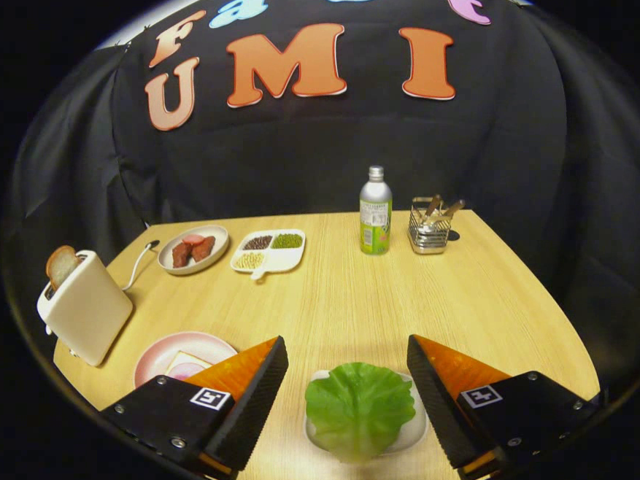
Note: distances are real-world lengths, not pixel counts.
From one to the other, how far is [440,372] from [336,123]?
2.206 feet

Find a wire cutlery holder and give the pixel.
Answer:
(430,229)

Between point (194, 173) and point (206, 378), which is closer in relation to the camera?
point (206, 378)

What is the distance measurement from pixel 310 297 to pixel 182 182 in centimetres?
79.0

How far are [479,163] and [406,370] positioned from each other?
2.180 ft

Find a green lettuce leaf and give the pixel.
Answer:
[358,408]

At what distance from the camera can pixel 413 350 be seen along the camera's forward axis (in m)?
0.12

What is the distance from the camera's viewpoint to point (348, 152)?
635 mm

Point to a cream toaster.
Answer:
(87, 306)

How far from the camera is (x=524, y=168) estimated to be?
51.4 centimetres

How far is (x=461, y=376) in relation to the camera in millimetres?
78

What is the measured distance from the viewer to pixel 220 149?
706 mm

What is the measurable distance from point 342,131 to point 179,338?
659 mm

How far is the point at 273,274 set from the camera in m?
0.45

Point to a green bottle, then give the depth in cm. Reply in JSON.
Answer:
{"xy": [376, 213], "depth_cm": 40.8}

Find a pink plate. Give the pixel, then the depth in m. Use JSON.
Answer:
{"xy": [167, 355], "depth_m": 0.264}

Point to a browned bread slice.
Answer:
[60, 265]

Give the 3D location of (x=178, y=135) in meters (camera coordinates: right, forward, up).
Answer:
(-0.542, 0.698, 0.442)

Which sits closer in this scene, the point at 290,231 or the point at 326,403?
the point at 326,403

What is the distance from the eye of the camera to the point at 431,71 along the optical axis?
0.44 m

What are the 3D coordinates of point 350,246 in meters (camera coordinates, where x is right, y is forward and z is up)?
(0.064, 0.503, -0.015)

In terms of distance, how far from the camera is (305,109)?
580mm

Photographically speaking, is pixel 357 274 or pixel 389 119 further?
pixel 389 119
